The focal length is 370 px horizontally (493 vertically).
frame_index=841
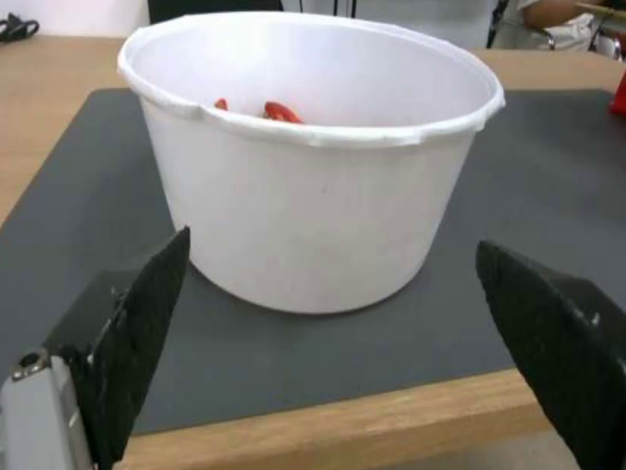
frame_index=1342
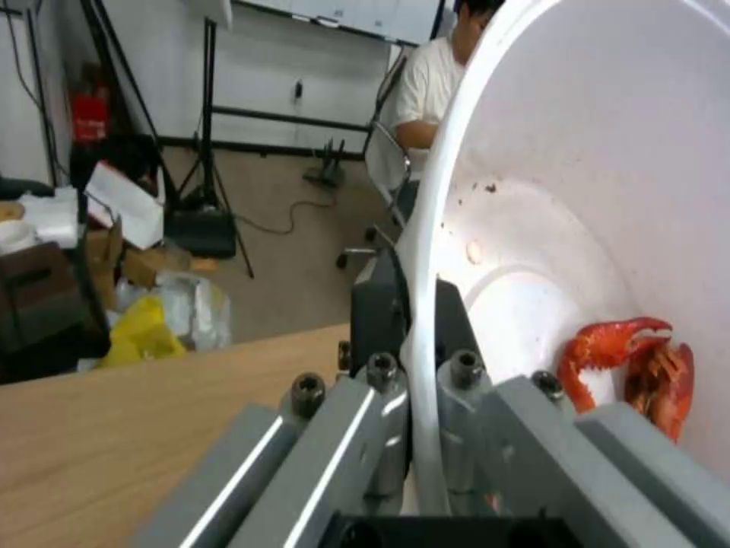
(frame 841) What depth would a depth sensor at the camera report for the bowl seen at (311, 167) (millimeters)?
173 millimetres.
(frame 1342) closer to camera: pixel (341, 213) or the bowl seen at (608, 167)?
That would be the bowl seen at (608, 167).
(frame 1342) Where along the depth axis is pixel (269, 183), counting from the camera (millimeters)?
The camera is 2692 millimetres from pixel (269, 183).
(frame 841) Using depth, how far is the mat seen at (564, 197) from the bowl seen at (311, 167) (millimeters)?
Around 312 millimetres.
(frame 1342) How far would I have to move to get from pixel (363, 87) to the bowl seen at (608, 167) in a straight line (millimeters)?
roughly 2983 millimetres
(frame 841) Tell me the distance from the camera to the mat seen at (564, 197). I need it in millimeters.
It's about 368 millimetres away.
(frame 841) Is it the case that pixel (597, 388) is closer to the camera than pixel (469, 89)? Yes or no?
yes
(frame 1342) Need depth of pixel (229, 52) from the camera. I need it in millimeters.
Its depth is about 2426 millimetres.
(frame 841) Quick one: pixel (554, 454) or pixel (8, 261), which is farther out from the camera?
Pixel (554, 454) lies farther out.
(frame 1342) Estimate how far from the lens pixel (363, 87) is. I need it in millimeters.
Pixel (363, 87) sits about 2980 millimetres away.
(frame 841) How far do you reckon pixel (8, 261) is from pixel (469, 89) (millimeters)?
approx 324 millimetres
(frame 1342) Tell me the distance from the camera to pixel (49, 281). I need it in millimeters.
Around 729 millimetres.
